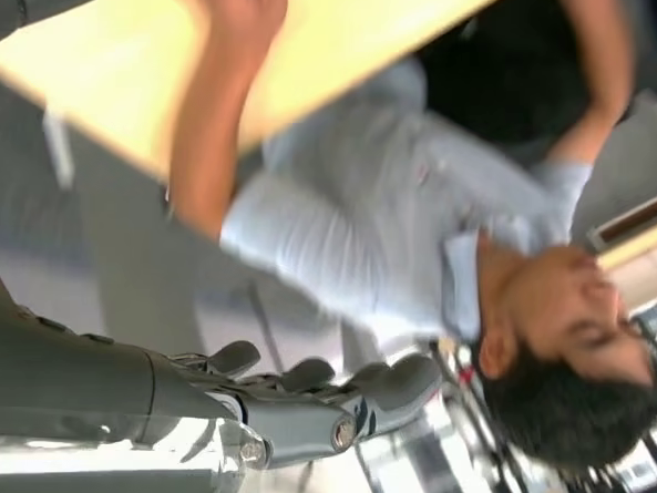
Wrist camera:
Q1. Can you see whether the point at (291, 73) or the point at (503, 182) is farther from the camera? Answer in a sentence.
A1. The more distant is the point at (503, 182).

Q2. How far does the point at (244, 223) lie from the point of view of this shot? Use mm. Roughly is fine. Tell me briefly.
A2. Estimated at 524 millimeters.

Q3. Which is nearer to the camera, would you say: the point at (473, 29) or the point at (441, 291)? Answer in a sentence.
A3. The point at (441, 291) sits closer.

